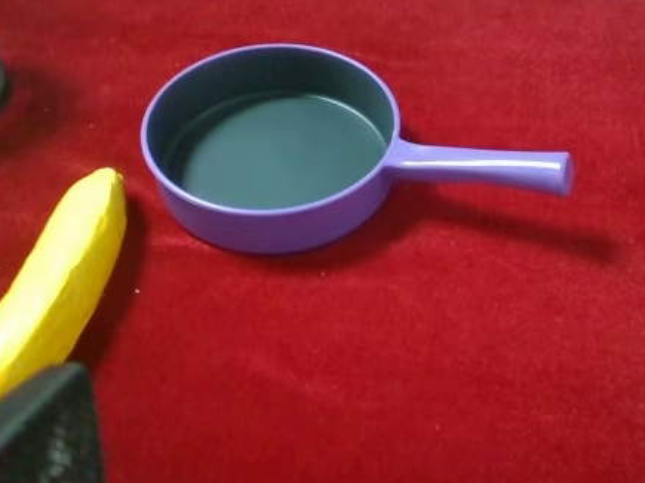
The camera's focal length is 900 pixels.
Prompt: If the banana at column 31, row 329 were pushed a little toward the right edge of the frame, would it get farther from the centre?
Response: no

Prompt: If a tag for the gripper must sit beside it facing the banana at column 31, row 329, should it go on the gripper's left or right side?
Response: left

